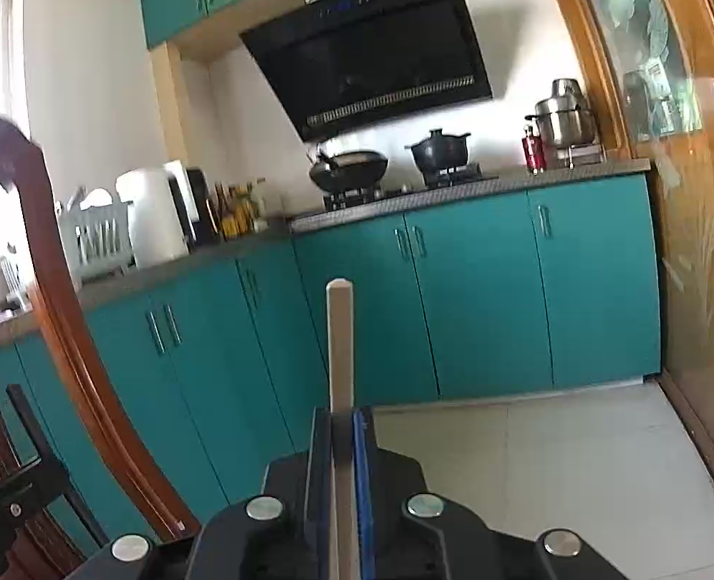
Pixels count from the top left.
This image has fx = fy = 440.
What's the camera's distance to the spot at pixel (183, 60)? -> 6.0 feet.
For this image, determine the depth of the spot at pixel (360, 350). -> 5.3 feet.
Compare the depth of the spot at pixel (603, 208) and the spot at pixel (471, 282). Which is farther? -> The spot at pixel (471, 282).
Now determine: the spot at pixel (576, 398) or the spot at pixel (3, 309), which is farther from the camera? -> The spot at pixel (576, 398).
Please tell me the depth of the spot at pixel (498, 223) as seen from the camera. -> 4.5 feet.
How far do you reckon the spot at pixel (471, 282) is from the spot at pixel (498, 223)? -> 0.7 feet.
